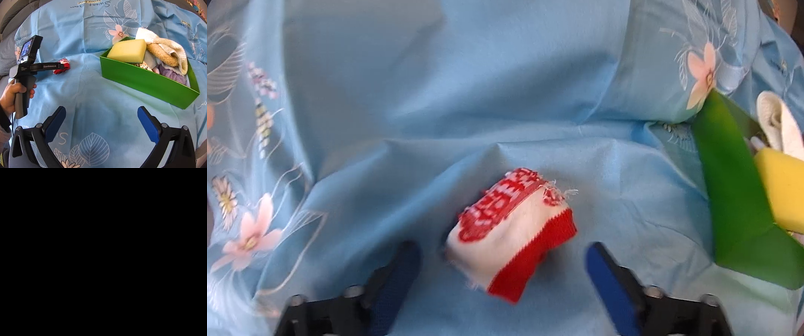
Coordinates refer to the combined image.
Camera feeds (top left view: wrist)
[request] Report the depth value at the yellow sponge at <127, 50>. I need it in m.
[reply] 0.182
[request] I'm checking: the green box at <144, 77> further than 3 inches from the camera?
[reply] Yes.
